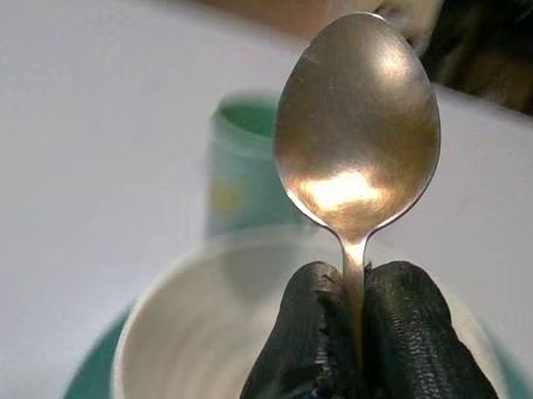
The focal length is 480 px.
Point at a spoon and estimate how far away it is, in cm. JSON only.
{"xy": [356, 147], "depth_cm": 11.8}
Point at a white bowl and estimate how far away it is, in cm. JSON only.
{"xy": [195, 331], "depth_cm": 23.0}
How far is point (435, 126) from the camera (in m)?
0.118
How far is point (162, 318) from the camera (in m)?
0.218
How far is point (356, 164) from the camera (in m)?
0.118
